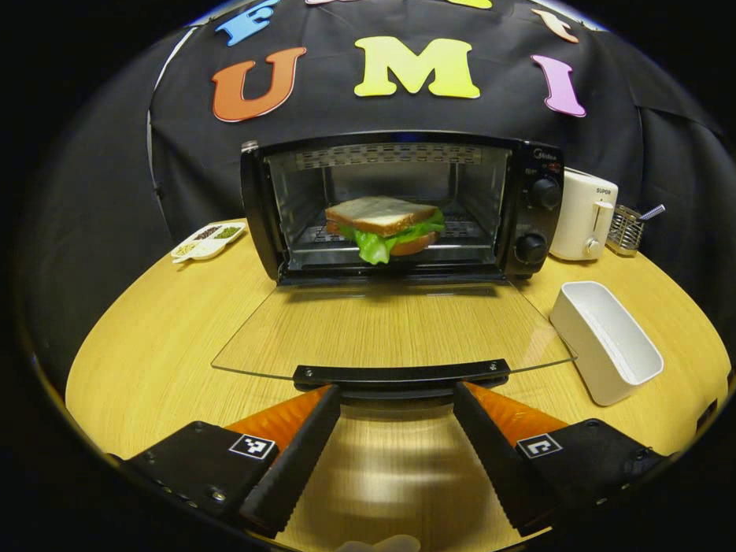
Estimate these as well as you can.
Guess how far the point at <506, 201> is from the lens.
Approximately 21.0 centimetres.
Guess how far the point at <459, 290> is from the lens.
Approximately 27.0 centimetres.
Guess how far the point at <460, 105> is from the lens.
Approximately 45.1 centimetres.
